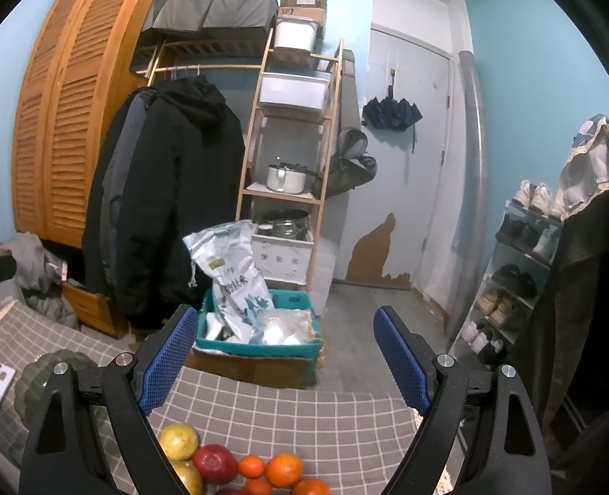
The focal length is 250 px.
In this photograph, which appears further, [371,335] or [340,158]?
[371,335]

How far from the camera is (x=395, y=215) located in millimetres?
1721

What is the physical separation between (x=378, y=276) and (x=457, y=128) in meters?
1.31

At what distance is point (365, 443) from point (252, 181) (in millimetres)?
1038

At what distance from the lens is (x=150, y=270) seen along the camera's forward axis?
2.208 ft

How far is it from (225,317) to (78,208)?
2.299 feet

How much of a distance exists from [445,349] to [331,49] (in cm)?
172.4

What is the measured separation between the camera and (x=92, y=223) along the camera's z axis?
1.923ft

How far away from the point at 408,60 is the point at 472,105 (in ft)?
1.89

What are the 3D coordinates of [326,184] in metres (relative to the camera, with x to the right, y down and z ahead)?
(0.077, -0.219, 0.845)

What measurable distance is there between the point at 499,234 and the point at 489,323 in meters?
0.41

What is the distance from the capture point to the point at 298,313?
64.9cm

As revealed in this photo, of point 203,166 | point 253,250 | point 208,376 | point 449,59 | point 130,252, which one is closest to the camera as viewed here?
point 208,376

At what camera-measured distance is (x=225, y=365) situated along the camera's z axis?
618 millimetres

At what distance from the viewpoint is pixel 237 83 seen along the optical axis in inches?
37.78

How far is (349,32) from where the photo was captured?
34.48 inches

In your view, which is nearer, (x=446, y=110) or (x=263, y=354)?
(x=263, y=354)

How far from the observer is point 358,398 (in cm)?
44.9

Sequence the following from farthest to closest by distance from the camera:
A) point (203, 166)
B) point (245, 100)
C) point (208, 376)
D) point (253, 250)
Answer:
point (245, 100), point (253, 250), point (203, 166), point (208, 376)

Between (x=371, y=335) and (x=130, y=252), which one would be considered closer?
(x=130, y=252)

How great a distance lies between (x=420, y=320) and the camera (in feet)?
4.96

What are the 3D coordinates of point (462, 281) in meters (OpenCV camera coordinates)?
(0.974, 0.213, 1.292)

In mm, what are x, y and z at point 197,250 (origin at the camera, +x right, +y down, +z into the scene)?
(-283, 9, 616)
